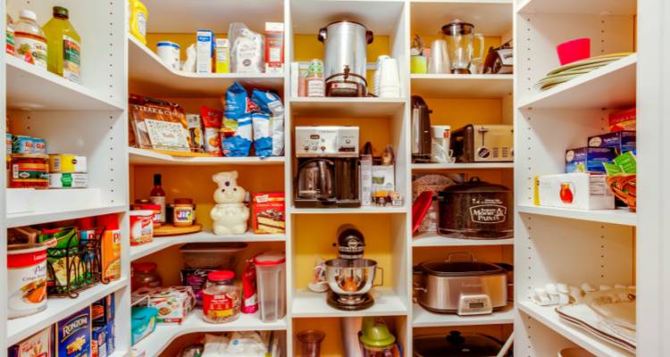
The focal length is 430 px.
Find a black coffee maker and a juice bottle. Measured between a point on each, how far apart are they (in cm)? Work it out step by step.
Black coffee maker: pixel (327, 167), depth ≈ 186.2 cm
Juice bottle: pixel (63, 45), depth ≈ 131.5 cm
Offset across the image ≈ 86.5 cm
Depth offset = 186.2 - 131.5 = 54.7 cm
Total distance = √(offset across the image² + depth offset²) = √(86.5² + 54.7²) = 102.3 cm
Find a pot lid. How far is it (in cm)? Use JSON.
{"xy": [460, 268], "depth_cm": 201.7}
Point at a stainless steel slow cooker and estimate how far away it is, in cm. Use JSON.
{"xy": [461, 286], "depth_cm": 187.8}
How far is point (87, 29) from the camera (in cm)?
141.0
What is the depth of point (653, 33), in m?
0.97
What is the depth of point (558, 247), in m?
1.45
